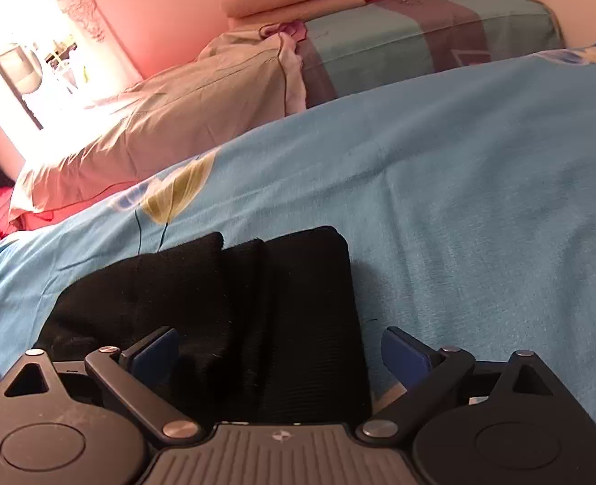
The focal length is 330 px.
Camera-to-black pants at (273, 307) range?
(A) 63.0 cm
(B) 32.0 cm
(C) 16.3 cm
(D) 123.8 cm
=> C
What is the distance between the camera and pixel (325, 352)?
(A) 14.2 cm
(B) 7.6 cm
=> A
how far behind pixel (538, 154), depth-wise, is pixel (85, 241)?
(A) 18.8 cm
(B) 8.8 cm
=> A
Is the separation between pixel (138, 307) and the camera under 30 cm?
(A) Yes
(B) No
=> A
